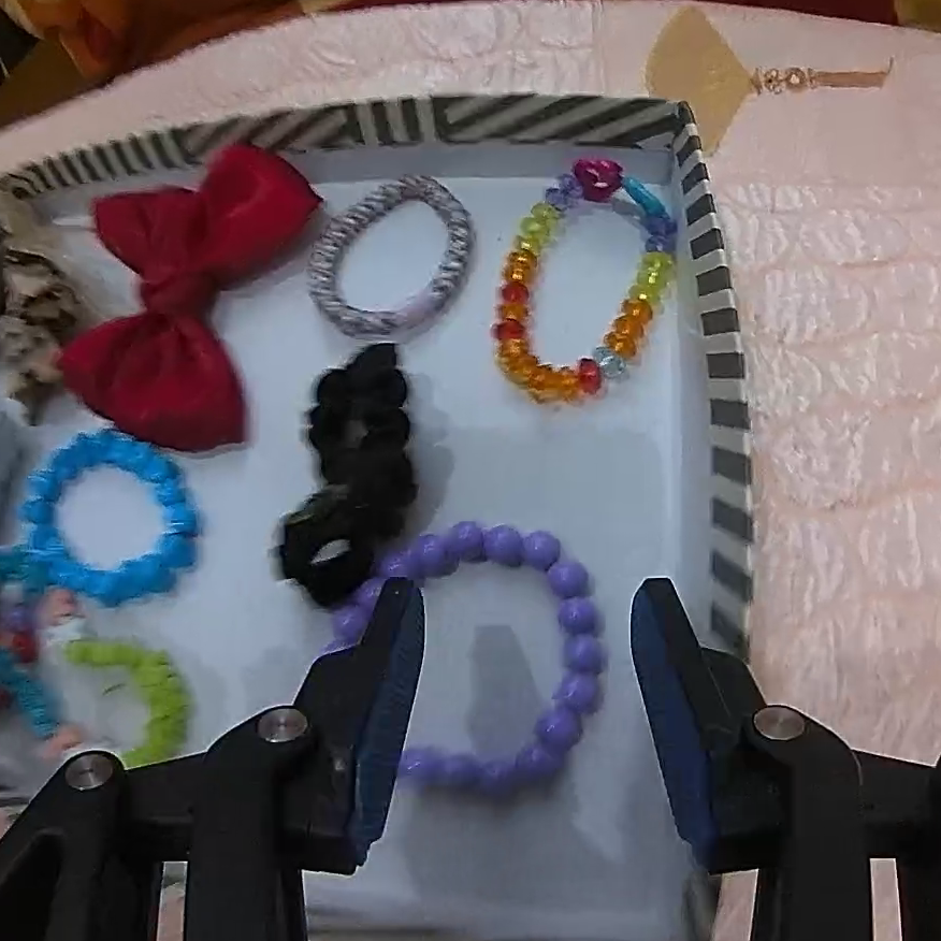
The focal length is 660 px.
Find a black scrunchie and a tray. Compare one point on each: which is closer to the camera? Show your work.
Black scrunchie: pixel (358, 421), depth ≈ 15.9 cm
Tray: pixel (578, 872), depth ≈ 12.6 cm
Compare the depths: 12.6 < 15.9
Closer to the camera: tray
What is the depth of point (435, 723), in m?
0.145
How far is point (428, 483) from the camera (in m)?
0.172
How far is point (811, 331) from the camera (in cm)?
18.6
